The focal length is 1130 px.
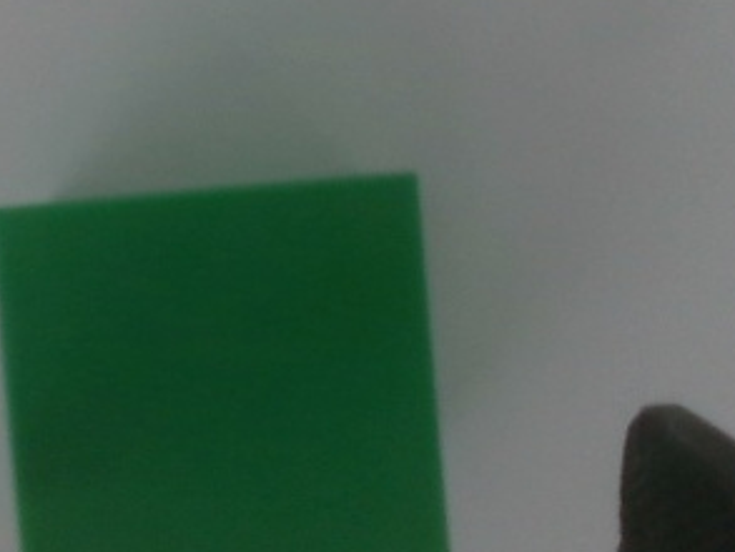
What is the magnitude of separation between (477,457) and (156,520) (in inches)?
2.18

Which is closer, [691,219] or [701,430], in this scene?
[701,430]

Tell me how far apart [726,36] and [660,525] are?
0.346 ft

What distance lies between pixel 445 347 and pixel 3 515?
7.6cm

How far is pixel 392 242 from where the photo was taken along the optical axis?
0.520 ft

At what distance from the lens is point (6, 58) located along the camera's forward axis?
17.1 centimetres

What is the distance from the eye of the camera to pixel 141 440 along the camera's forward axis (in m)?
0.152

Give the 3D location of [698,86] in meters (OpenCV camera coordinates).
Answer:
(0.054, -0.031, 0.193)

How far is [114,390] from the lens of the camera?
151 millimetres

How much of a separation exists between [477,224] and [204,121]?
0.048 meters

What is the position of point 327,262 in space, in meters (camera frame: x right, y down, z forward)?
(-0.006, -0.002, 0.157)

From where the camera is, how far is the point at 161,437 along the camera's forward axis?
0.152 m

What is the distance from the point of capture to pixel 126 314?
150mm

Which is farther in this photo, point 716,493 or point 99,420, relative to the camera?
point 99,420

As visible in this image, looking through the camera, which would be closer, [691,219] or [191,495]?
[191,495]

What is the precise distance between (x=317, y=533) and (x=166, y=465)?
2.3 cm

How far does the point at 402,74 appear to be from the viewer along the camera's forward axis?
182 mm

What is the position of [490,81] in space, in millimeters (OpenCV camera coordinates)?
(20, -32, 187)

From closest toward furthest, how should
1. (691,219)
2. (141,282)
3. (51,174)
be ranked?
(141,282)
(51,174)
(691,219)

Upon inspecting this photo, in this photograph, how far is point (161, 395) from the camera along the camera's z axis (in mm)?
152

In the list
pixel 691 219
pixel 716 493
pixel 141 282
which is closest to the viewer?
pixel 716 493

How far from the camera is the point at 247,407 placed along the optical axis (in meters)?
0.154
